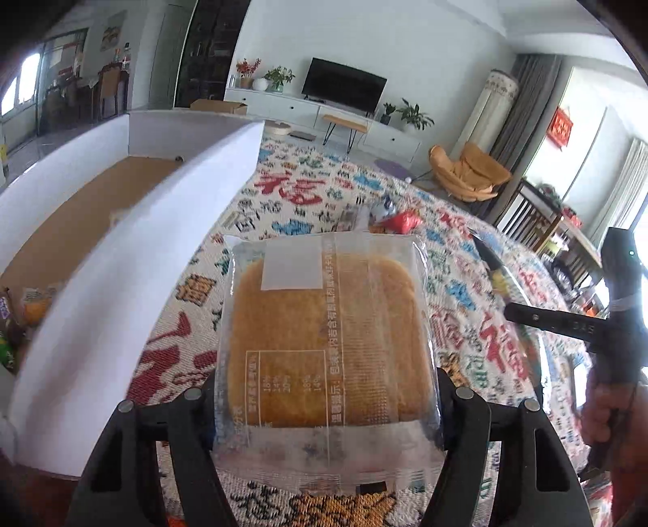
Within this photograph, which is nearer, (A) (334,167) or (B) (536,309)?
(B) (536,309)

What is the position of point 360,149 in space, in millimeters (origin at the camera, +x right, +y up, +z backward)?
(367, 1447, -2507)

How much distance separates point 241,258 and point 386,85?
3.00 metres

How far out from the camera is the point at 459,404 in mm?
70

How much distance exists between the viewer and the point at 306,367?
8.0 centimetres

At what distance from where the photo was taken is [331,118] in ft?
7.21

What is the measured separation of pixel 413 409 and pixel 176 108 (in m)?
3.72

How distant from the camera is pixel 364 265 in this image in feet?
0.34

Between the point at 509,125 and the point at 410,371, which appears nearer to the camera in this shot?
the point at 410,371

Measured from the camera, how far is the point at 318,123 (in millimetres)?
2358

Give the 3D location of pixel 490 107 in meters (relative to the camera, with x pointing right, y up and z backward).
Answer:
(1.743, 1.840, -1.771)

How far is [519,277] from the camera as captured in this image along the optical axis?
47.8 cm

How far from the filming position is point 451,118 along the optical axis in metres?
2.21

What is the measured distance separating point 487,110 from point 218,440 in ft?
10.19

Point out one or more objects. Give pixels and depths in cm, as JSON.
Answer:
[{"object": "square cake packet", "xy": [327, 344], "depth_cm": 8.4}, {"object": "patterned cloth", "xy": [465, 292], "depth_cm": 35.0}, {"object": "white box", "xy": [134, 258], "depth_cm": 12.8}]

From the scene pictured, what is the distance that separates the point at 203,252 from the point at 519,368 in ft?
1.48

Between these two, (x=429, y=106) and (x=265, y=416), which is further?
(x=429, y=106)

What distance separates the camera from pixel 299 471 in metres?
0.06
